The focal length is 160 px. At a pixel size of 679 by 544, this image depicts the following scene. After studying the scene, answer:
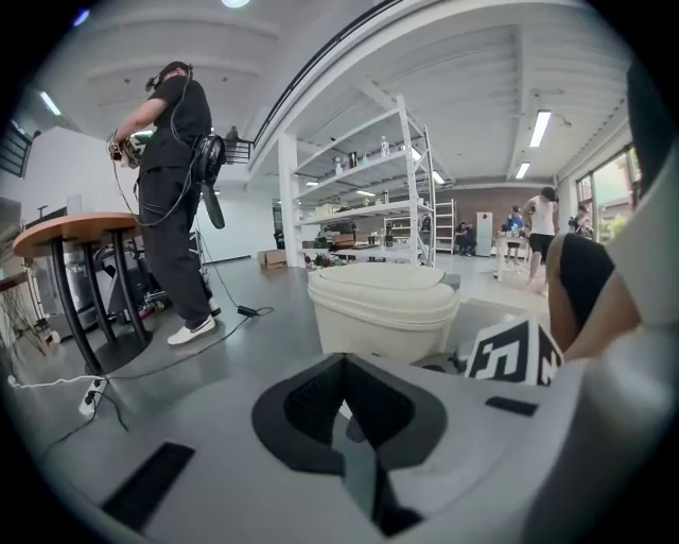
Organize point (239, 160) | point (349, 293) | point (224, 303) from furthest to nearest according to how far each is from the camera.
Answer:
1. point (239, 160)
2. point (224, 303)
3. point (349, 293)

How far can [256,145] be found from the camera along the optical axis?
3.549m

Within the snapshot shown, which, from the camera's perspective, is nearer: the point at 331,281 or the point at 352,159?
the point at 331,281

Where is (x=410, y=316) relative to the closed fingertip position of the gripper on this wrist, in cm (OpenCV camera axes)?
(7.3, -0.2, 7.0)

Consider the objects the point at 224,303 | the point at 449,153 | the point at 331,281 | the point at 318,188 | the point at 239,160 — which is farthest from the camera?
the point at 239,160

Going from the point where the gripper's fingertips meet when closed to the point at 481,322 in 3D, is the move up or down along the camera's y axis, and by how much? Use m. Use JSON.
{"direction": "down", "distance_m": 0.217}

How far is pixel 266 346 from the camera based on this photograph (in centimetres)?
69.8

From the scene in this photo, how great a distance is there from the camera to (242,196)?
457.8 cm

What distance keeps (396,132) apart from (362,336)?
193.3 centimetres

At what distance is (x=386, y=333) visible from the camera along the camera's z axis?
0.205 m

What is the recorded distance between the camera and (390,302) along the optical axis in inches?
7.69

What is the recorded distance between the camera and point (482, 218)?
4.249 metres

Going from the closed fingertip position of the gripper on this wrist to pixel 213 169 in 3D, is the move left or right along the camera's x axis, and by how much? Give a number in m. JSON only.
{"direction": "left", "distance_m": 0.709}

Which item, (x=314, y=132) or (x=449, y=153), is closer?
(x=314, y=132)

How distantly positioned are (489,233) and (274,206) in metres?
7.631

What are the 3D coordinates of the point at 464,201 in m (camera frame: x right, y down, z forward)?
(4.358, -2.577, 4.629)

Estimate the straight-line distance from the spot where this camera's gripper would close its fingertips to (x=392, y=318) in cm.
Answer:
10.0

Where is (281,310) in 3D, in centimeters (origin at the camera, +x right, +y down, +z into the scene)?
(-42.9, 26.6, 108.6)

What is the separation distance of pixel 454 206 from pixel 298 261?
573.0cm

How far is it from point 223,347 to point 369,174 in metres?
1.932

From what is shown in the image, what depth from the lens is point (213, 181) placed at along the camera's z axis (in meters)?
0.696

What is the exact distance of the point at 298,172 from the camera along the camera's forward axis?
2.216m

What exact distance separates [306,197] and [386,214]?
1.237 m

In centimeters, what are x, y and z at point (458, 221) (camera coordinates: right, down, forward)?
(420.0, -187.0, 488.0)

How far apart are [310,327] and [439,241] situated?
6.147 meters

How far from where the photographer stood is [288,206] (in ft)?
7.892

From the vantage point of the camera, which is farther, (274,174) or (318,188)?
(274,174)
